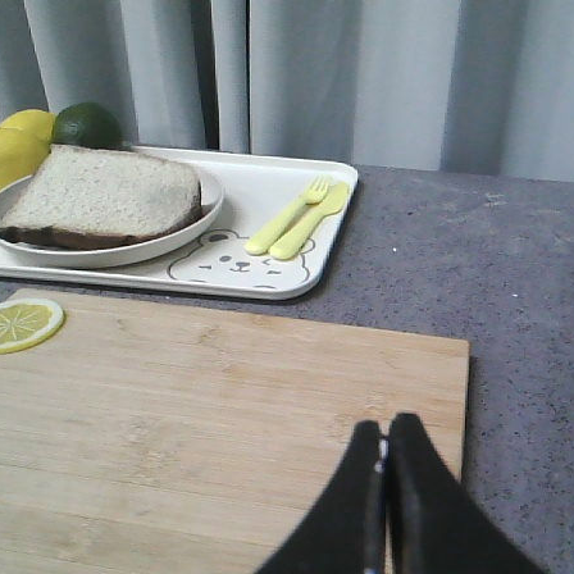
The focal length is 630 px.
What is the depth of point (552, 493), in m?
0.34
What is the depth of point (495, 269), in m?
0.54
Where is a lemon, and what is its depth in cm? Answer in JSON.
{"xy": [14, 326], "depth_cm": 41.5}
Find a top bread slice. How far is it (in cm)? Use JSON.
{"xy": [91, 199], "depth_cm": 51.6}
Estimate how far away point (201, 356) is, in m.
0.40
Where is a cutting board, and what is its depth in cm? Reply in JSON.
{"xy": [159, 442], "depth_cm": 34.1}
